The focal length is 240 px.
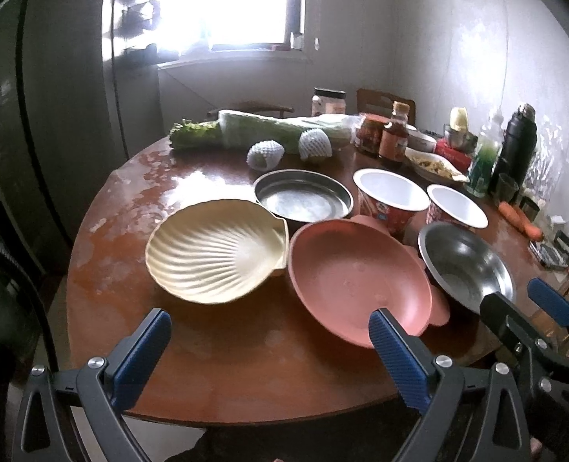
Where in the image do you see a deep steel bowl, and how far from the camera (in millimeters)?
(466, 265), 248 millimeters

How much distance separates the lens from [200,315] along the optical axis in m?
0.190

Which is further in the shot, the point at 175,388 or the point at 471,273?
the point at 471,273

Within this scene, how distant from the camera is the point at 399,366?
0.252 feet

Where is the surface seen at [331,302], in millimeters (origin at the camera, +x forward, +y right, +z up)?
(209, 42, -64)

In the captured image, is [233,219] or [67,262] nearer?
[233,219]

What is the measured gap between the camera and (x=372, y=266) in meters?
0.246

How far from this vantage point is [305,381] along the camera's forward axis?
0.501 ft

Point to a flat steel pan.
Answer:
(302, 199)

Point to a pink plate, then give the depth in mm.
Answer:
[360, 277], 235 mm

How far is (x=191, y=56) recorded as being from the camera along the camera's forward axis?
41.30 inches

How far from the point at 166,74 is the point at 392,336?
5.045 feet

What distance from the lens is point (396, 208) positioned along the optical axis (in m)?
0.260

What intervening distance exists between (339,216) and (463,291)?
0.194 metres

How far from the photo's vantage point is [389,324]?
0.093m

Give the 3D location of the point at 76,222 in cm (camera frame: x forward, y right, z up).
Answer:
(83.2, -98.4, 5.6)

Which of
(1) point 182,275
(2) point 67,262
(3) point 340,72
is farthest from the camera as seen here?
(3) point 340,72

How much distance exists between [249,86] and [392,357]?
4.871 ft

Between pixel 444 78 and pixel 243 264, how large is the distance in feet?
4.713

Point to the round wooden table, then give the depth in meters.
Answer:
(234, 359), 0.163 meters

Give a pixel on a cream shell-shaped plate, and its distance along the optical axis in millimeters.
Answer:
(217, 250), 246 millimeters

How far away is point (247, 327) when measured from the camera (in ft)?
0.613

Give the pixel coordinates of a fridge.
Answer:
(38,124)
